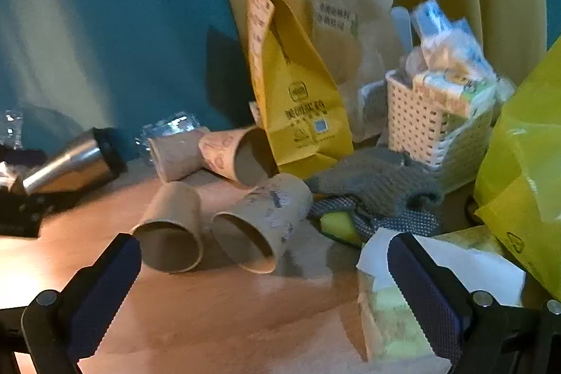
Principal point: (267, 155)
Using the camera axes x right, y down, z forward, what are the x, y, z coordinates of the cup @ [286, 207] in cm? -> 1.8, 5.1, 25.8
